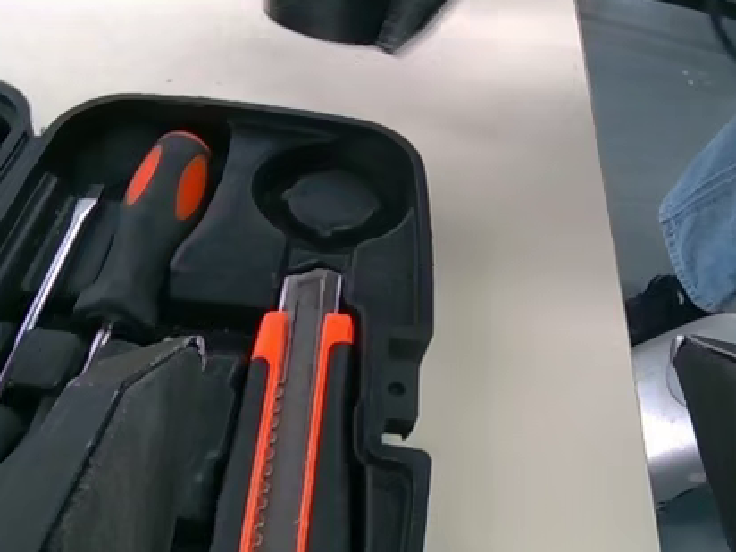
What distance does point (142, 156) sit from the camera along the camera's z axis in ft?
0.89

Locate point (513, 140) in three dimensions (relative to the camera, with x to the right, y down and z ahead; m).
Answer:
(0.066, -0.061, 0.325)

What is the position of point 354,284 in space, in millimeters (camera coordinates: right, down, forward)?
(-4, 3, 234)

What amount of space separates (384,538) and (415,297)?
0.08 m

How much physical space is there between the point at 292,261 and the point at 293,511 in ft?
0.30

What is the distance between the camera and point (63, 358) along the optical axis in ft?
0.67

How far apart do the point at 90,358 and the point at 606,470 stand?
0.528ft

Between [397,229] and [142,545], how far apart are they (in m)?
0.18

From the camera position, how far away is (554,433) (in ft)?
0.74

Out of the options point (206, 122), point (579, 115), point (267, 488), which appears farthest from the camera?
point (579, 115)

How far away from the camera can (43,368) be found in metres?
0.20

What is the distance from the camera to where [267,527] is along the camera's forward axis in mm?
178

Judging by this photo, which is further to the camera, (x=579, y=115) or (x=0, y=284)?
(x=579, y=115)

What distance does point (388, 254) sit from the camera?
0.24m

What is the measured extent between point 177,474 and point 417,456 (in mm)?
105

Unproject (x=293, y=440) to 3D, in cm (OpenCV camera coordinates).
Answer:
(-2.1, 4.6, 19.4)

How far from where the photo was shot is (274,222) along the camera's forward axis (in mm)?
253

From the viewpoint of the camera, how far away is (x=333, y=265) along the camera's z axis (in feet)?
0.80

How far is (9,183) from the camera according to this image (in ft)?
0.79

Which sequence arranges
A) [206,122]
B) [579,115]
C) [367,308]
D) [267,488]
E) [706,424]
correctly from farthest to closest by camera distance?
[579,115]
[206,122]
[367,308]
[267,488]
[706,424]

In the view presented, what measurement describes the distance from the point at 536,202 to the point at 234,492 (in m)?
0.18

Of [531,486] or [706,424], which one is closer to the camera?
[706,424]

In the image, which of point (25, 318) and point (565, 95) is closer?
point (25, 318)
